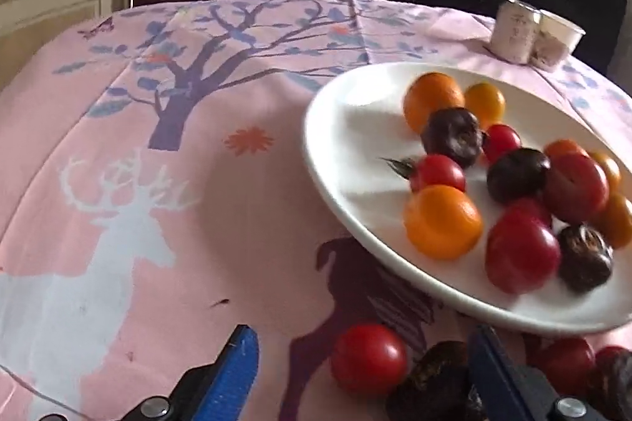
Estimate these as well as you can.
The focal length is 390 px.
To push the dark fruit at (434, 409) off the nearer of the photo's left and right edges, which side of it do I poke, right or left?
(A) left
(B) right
A
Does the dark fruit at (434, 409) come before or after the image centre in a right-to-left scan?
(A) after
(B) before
B
